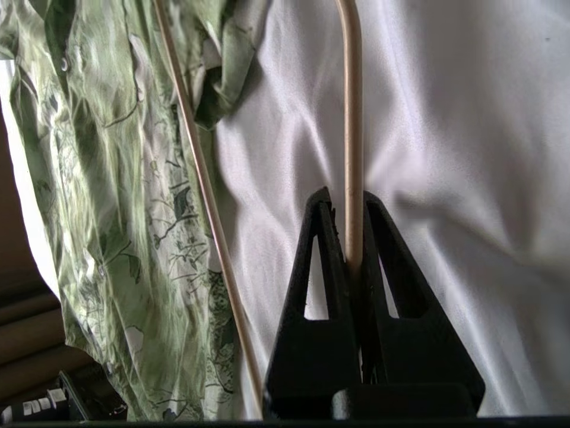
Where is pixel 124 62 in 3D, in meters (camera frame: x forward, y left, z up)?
(0.280, 0.113, 0.107)

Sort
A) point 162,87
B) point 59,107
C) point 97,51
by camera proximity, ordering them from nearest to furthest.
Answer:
point 162,87 → point 97,51 → point 59,107

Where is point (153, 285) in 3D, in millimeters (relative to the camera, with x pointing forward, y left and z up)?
(306, 102, -55)

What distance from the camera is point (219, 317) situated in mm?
232

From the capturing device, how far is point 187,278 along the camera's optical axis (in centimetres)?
26.7

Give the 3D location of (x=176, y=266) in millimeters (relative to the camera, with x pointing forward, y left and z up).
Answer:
(276, 76, -37)

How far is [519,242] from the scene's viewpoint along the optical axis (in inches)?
3.61

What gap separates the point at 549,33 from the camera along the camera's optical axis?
0.079m

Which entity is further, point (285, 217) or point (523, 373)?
point (285, 217)

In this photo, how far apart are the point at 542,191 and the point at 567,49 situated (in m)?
0.032

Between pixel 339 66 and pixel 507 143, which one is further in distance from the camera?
pixel 339 66

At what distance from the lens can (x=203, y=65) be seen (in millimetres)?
176

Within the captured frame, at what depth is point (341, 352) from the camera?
74 millimetres

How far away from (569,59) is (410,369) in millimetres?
74

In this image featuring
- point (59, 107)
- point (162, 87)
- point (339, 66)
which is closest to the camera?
point (339, 66)

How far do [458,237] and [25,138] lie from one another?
620 millimetres

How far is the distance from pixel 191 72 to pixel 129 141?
135 mm

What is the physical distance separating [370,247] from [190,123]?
0.134 metres

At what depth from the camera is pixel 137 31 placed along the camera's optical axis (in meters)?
0.251

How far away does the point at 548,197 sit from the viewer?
0.085 meters

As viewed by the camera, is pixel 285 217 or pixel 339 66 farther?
pixel 285 217

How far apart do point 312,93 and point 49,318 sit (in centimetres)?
144.9

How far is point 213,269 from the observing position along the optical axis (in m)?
0.239
